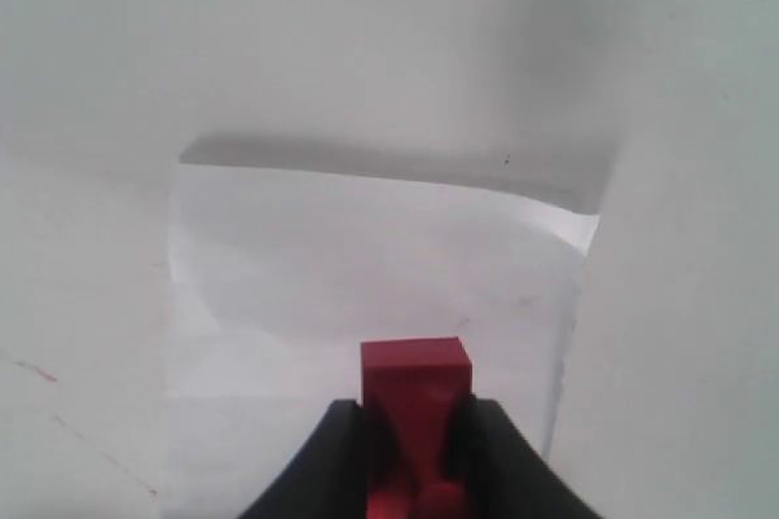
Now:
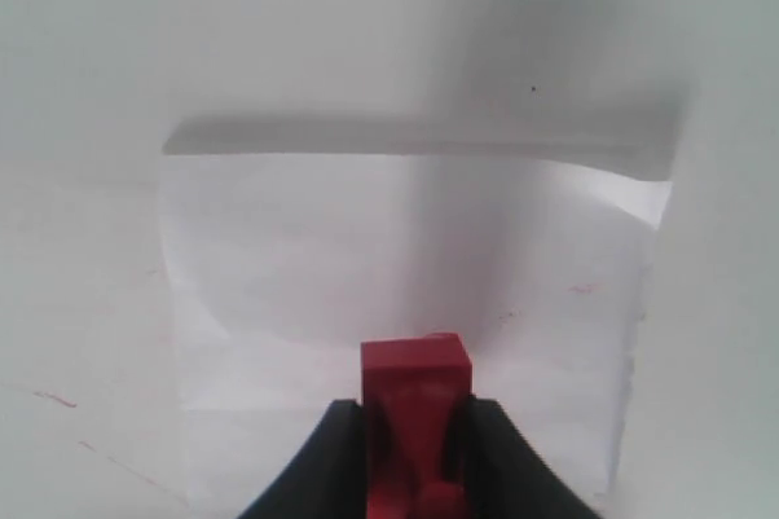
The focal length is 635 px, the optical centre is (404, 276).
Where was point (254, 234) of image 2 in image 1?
[252, 238]
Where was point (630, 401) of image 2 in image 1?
[561, 398]
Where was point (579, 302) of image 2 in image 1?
[523, 312]
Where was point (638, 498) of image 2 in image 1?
hidden
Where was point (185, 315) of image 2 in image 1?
[181, 307]
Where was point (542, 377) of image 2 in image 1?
[491, 375]
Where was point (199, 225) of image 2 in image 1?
[203, 227]
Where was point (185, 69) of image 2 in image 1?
[205, 91]
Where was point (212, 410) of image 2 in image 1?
[197, 398]
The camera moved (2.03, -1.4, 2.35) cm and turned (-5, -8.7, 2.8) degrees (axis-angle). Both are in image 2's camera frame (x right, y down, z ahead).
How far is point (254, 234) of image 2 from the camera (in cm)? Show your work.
In image 1: (252, 238)
Lens distortion: small
With the camera's turn undone = (252, 238) rotated by (5, 8.7, -2.8) degrees = (347, 189)
Parallax in x = 347 − 254 = 93 px
Pixels from centre = 347 − 404 = -57 px
Depth = (focal length × move right − pixels from centre × move ahead) / parallax = (635 × 2.03 − (-57) × 2.35) / 93 = (1289.05 − (-133.95)) / 93 = 1423 / 93 = 15.3 cm
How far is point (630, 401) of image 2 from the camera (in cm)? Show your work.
In image 1: (561, 398)
Lens distortion: small
With the camera's turn undone = (561, 398) rotated by (5, 8.7, -2.8) degrees = (670, 336)
Parallax in y = 336 − 401 = -65 px
Pixels from centre = 336 − 276 = 60 px
Depth = (focal length × move down − pixels from centre × move ahead) / parallax = (635 × (-1.4) − 60 × 2.35) / (-65) = (-889 − 141) / (-65) = -1030 / (-65) = 15.8 cm
